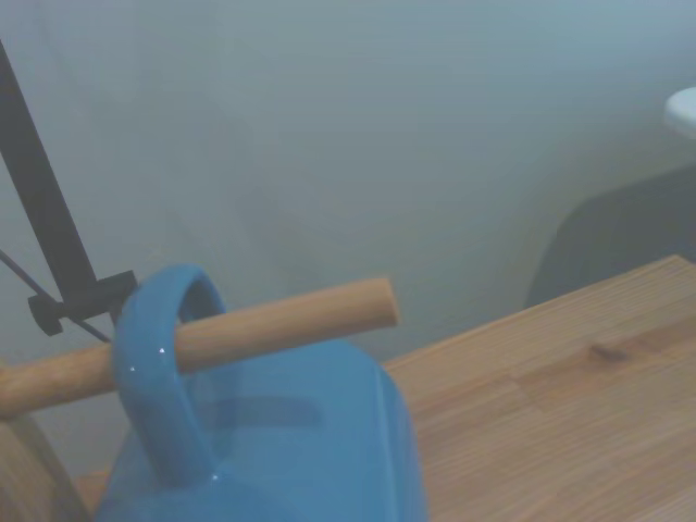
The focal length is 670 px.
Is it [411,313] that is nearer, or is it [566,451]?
[566,451]

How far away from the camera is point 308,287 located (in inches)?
29.58

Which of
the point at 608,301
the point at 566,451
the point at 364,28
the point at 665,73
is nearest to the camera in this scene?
the point at 566,451

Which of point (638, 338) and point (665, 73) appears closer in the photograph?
point (638, 338)

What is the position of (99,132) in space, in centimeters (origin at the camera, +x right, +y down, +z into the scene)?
(-21.4, -11.5, 58.5)

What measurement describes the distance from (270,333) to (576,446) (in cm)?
30.2

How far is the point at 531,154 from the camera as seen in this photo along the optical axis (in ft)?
2.506

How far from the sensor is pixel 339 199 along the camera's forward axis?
2.319 ft

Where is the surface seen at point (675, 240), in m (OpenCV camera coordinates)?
(0.452, -0.032, 0.926)

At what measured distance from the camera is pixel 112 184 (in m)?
0.613

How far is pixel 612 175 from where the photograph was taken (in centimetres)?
82.5

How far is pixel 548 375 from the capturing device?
1.368 ft

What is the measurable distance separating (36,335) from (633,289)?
1.823ft

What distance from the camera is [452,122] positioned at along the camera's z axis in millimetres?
703

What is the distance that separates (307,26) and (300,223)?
20.1 cm

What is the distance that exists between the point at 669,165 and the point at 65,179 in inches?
27.74

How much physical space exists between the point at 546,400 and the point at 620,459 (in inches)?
2.08

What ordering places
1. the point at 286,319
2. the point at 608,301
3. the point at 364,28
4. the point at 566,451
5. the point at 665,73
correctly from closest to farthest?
1. the point at 286,319
2. the point at 566,451
3. the point at 608,301
4. the point at 364,28
5. the point at 665,73

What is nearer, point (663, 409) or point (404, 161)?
point (663, 409)

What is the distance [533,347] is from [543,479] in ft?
0.334

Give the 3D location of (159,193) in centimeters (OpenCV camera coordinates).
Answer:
(-17.6, -6.8, 63.3)

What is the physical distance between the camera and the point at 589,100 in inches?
29.57

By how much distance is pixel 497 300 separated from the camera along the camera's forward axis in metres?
0.868
